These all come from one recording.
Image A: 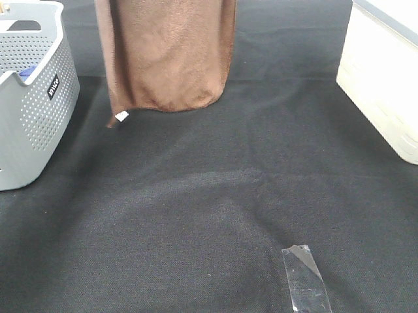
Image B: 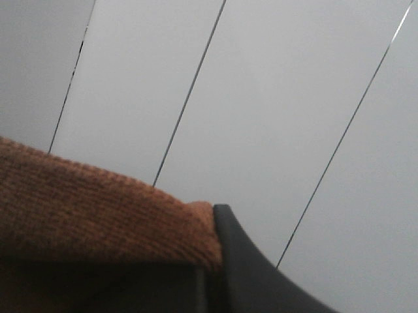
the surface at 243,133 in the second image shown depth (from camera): 924 millimeters.
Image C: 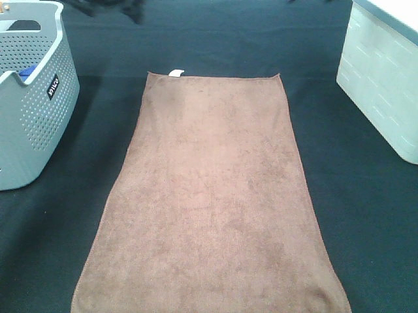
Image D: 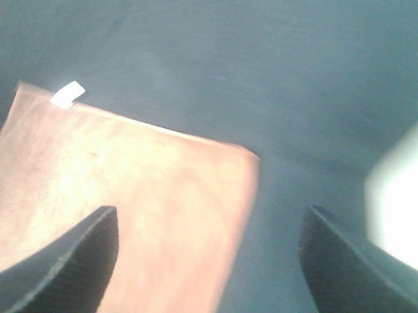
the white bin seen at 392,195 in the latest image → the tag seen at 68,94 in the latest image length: 399 millimeters.
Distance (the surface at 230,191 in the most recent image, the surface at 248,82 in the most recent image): 140 millimeters.
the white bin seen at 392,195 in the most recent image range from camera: 350 millimeters.
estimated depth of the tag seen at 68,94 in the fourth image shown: 420 millimeters.
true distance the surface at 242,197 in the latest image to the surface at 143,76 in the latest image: 202 millimeters.
